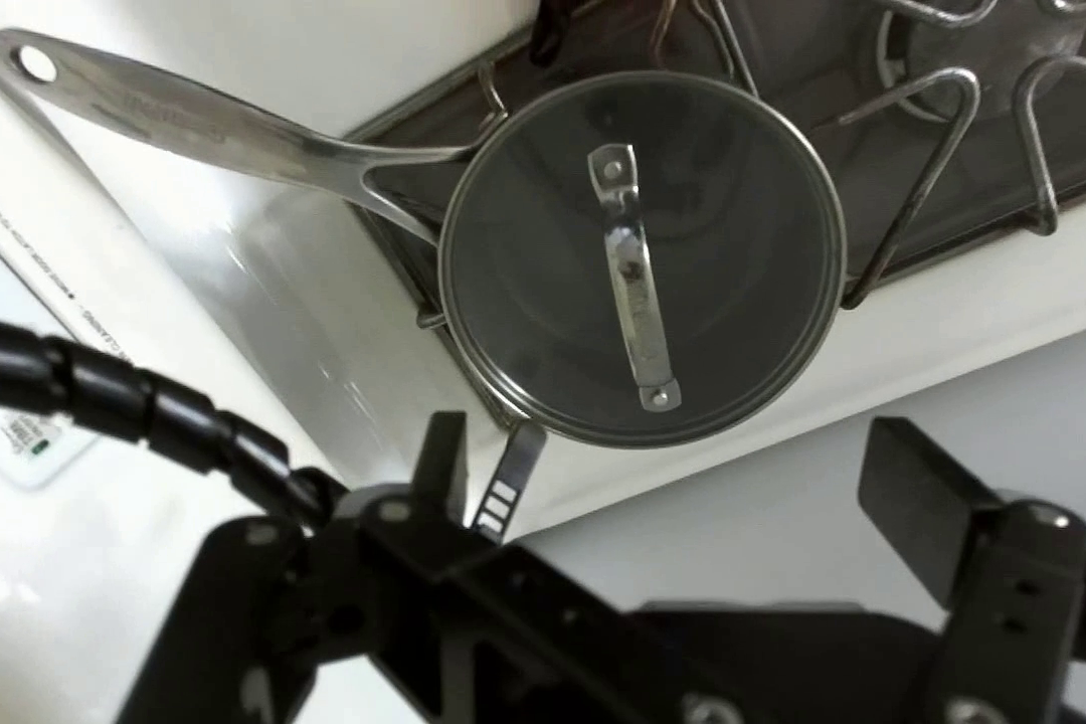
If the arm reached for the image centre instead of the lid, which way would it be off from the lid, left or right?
Left.
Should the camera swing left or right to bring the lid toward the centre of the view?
Right.
